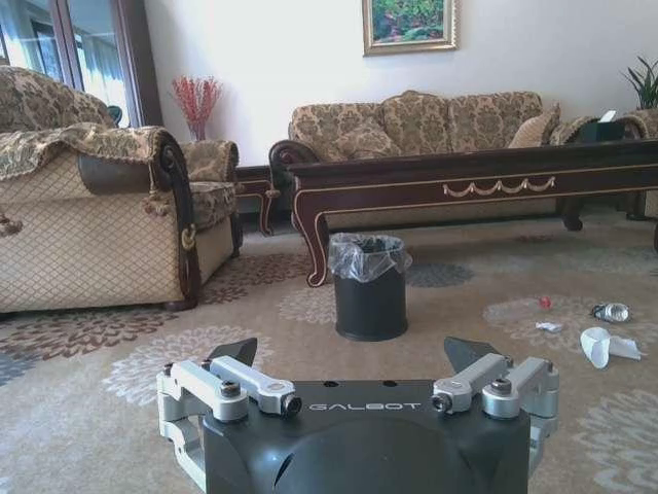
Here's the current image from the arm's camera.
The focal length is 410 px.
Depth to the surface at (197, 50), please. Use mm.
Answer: About 3434 mm.
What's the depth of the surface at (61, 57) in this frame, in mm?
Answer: It's 3036 mm away.
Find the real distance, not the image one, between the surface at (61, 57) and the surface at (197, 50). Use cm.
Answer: The distance is about 102.0 cm.
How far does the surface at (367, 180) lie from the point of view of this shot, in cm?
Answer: Maybe 162.6 cm.
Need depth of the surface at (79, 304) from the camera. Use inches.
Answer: Depth: 59.4 in.
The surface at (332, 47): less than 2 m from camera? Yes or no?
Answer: no
